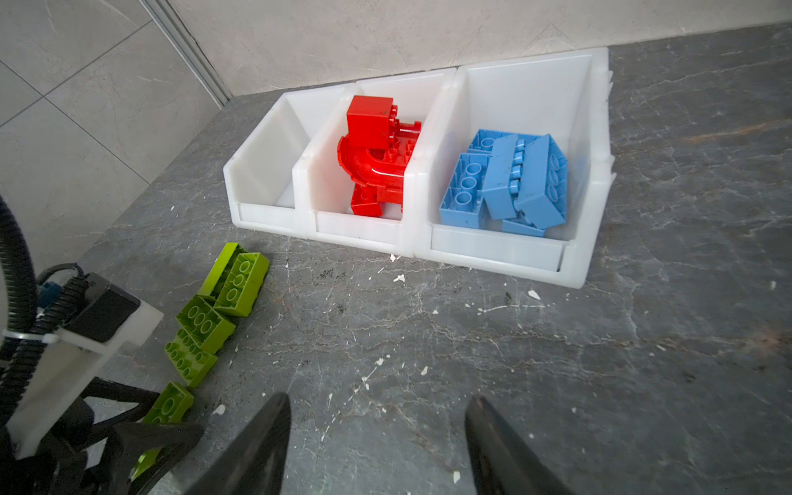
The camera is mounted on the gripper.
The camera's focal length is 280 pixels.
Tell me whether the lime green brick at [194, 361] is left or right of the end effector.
left

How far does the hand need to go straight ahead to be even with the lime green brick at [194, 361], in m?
0.140

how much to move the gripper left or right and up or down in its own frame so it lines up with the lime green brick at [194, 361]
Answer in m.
0.184 left / 0.135 down

